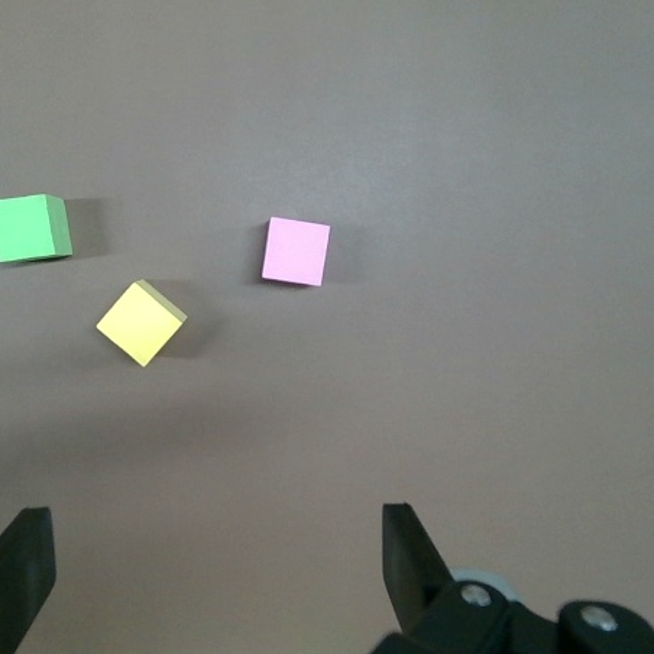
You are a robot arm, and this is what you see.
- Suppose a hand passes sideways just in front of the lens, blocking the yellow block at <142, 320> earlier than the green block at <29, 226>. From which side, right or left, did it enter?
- Right
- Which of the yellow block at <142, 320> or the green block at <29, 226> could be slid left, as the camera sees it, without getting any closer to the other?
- The green block
